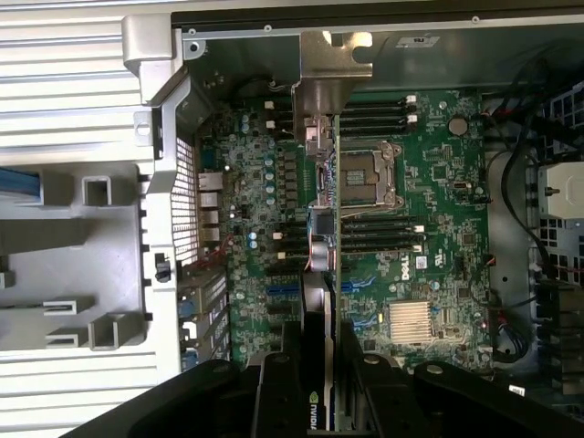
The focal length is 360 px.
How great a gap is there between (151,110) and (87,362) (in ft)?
1.04

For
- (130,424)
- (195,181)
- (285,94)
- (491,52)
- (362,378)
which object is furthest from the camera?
(285,94)

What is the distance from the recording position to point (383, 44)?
10.77 inches

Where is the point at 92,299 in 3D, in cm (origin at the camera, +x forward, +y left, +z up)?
(40.3, 22.6, -8.7)

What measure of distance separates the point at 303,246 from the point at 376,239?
0.08m

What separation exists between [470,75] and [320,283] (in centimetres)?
30.6

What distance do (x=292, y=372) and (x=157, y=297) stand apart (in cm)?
15.8

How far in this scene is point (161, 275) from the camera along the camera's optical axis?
237 mm

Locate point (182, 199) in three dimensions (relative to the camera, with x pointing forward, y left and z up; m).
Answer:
(0.300, 0.091, 0.019)

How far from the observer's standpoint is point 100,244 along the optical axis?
402 millimetres

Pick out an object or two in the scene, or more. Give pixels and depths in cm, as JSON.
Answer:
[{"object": "gpu", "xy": [333, 275], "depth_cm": 15.7}]

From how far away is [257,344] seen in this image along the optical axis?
0.39 meters

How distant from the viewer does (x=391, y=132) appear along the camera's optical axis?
0.38 m

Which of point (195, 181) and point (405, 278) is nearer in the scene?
point (195, 181)

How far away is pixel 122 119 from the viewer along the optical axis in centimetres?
40.5

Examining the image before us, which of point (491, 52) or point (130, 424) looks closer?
point (130, 424)

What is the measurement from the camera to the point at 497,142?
392 millimetres

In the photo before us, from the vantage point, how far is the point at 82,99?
15.94 inches
